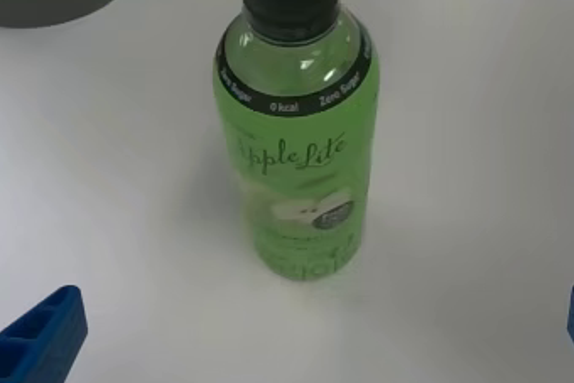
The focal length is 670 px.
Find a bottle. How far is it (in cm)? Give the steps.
Position in the image: (296, 90)
Edge pixels: (218, 105), (375, 105)
Apparent span = 375 - 218 = 157 px
Physical span: about 5.7 cm
Distance = focal length * physical span / apparent span = 670 * 5.7 / 157 = 24.3 cm
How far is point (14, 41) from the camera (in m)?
0.45
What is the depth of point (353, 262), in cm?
36.4
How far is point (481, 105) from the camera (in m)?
0.42
